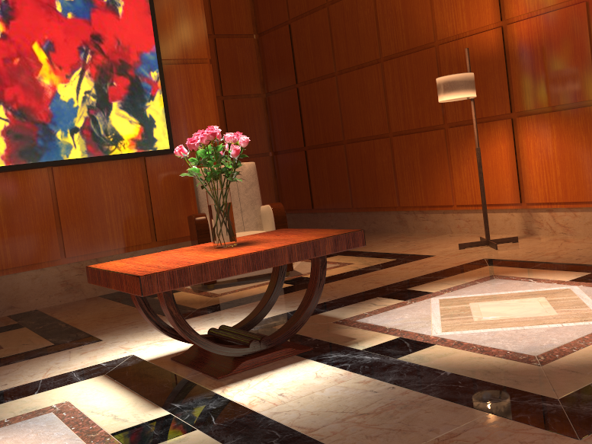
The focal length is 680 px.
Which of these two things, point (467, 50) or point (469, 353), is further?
point (467, 50)

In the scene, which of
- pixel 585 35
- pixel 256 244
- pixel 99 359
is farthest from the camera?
pixel 585 35

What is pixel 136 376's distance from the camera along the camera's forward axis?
10.5 ft

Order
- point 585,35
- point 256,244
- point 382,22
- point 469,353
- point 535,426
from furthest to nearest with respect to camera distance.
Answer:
point 382,22 → point 585,35 → point 256,244 → point 469,353 → point 535,426

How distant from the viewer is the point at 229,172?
3278 mm

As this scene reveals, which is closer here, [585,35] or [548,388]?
[548,388]

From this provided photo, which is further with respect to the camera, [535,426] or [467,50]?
[467,50]

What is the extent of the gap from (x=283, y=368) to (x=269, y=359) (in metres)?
0.12

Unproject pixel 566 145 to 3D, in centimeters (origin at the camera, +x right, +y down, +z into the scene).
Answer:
(221, -63, 553)

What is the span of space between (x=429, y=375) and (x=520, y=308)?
3.49ft

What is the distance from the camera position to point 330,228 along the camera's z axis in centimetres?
848

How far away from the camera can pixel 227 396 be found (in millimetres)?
2743

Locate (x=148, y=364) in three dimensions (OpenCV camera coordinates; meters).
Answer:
(-0.74, 0.71, 3.37)

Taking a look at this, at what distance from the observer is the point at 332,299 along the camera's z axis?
14.3 ft

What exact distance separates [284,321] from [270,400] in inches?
51.3

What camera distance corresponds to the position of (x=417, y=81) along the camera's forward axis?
6.78 metres

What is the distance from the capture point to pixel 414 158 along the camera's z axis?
6992 millimetres

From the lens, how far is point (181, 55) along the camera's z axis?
20.0 ft

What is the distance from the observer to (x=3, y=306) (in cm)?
530

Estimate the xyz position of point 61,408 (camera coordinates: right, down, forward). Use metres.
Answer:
(-0.99, 0.79, 2.86)

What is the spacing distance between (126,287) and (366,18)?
5.29 meters

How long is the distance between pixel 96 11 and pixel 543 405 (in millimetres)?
4791

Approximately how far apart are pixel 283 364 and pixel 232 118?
617cm
